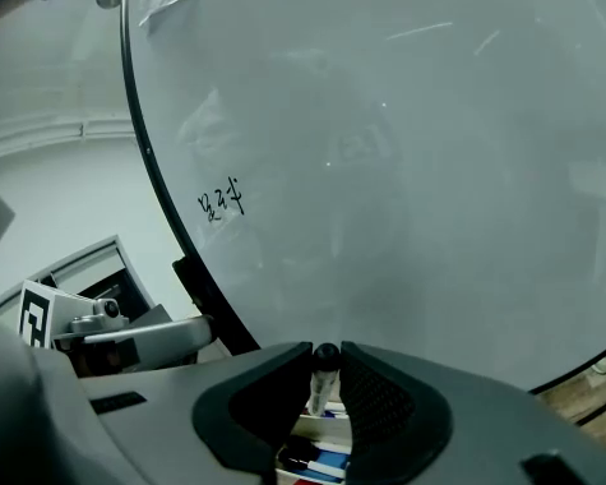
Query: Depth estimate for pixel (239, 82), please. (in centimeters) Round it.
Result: 11 cm.
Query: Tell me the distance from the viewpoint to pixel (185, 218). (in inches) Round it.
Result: 7 in.
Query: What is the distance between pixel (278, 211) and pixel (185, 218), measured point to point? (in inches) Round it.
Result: 4 in.
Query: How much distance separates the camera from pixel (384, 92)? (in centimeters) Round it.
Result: 9 cm.
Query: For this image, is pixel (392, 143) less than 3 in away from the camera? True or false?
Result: False.
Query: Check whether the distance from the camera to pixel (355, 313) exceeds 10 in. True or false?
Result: False.
